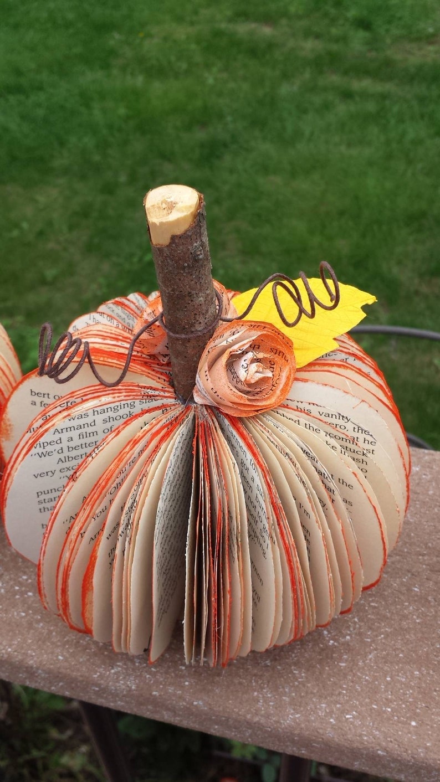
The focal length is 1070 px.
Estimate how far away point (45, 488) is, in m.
0.409
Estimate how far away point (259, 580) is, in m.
0.397
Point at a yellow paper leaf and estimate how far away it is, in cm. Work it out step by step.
Position in the image: (308, 328)
Edges: (238, 312), (362, 318)
Apparent size = √((362 − 238)² + (318 − 312)²) = 124 px
True size ≈ 4.7 cm
Depth = focal length × true size ÷ apparent size = 1070 × 4.7 ÷ 124 = 40.6 cm
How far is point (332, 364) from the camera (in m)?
0.413
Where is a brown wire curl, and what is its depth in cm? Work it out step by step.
Position in the image: (76, 343)
Edges: (38, 366), (337, 284)
Apparent size = √((337 − 38)² + (366 − 284)²) = 310 px
True size ≈ 11.2 cm
Depth = focal length × true size ÷ apparent size = 1070 × 11.2 ÷ 310 = 38.7 cm
